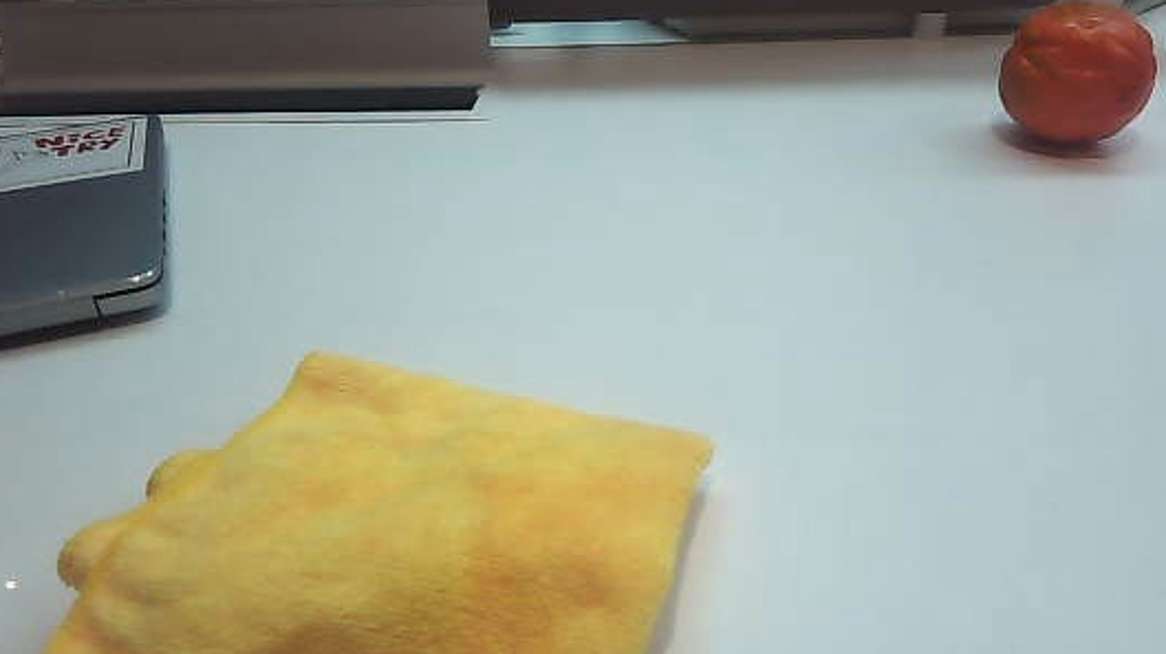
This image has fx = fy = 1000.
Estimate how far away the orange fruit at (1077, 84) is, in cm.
51.8
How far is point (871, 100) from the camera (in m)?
0.635
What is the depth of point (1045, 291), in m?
0.428
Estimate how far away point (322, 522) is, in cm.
28.2
